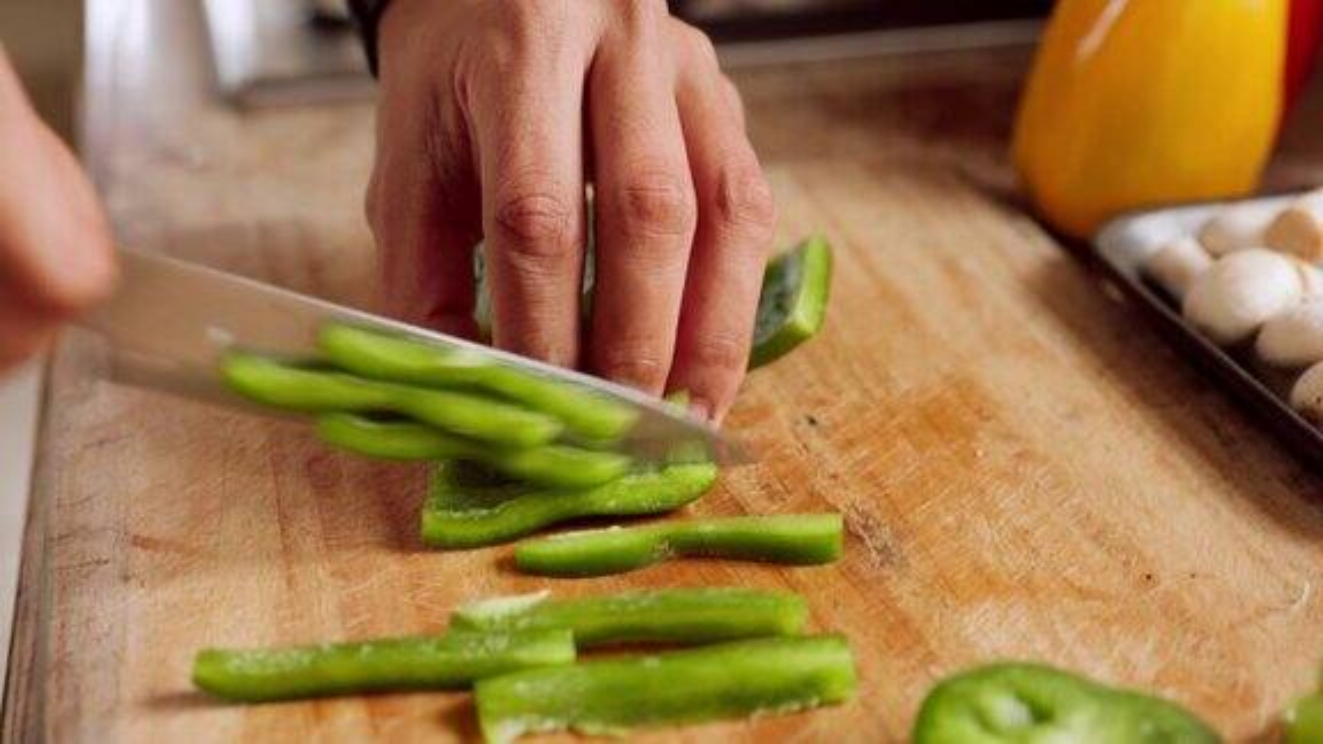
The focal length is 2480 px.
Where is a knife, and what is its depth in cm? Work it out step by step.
Position in the image: (285, 324)
Endpoints: (93, 311), (745, 448)
Size in pixels = sqrt((745 - 93)^2 + (448 - 311)^2) = 666 px
Actual size ≈ 16.0 cm
Depth = focal length * actual size / size in pixels = 2480 * 16.0 / 666 = 59.6 cm
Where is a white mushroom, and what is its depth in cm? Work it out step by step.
Position in the image: (1243, 292)
Endpoints: (1188, 320), (1308, 267)
Size in pixels = sqrt((1308 - 1188)^2 + (320 - 267)^2) = 131 px
Actual size ≈ 3.7 cm
Depth = focal length * actual size / size in pixels = 2480 * 3.7 / 131 = 70.0 cm
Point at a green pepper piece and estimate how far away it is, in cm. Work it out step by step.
Position in the image: (377, 662)
Endpoints: (194, 680), (570, 648)
Size in pixels = sqrt((570 - 194)^2 + (680 - 648)^2) = 377 px
Actual size ≈ 8.6 cm
Depth = focal length * actual size / size in pixels = 2480 * 8.6 / 377 = 56.6 cm
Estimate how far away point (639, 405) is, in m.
0.614
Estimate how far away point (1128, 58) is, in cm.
75.4
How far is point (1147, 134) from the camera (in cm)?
76.2
